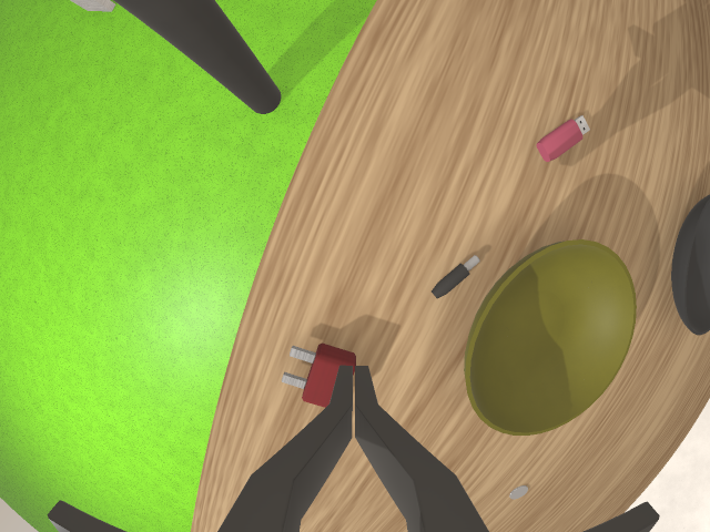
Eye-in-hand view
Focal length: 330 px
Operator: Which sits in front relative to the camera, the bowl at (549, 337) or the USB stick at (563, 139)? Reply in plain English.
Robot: It's the USB stick.
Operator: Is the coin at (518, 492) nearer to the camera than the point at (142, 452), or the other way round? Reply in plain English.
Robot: The coin at (518, 492) is the nearer one.
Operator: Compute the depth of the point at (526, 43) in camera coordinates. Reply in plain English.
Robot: Estimated at 172 mm.
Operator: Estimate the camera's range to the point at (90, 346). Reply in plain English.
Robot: 924 mm from the camera.
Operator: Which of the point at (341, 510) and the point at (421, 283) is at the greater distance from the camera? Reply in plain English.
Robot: The point at (341, 510) is the more distant one.
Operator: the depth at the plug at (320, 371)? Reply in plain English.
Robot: About 197 mm.
